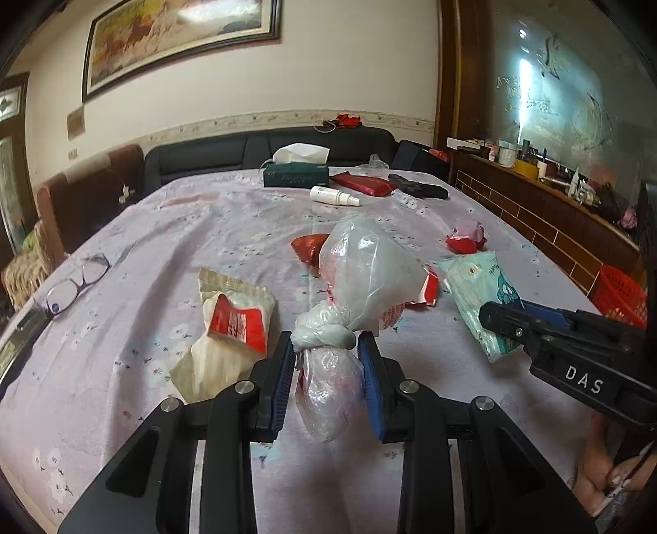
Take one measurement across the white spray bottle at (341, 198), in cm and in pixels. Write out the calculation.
Actual span ≈ 9.8 cm
Opposite edges: (309, 192), (360, 202)
Span in the image = sqrt((360 - 309)^2 + (202 - 192)^2) = 52 px
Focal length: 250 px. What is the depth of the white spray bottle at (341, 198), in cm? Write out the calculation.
Distance = focal length * actual span / span in the image = 250 * 9.8 / 52 = 47.1 cm
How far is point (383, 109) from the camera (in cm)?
151.6
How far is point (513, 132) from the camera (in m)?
0.834
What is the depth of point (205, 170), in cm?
141.8
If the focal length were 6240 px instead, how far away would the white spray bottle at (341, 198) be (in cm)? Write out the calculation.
Distance = focal length * actual span / span in the image = 6240 * 9.8 / 52 = 1176.0 cm
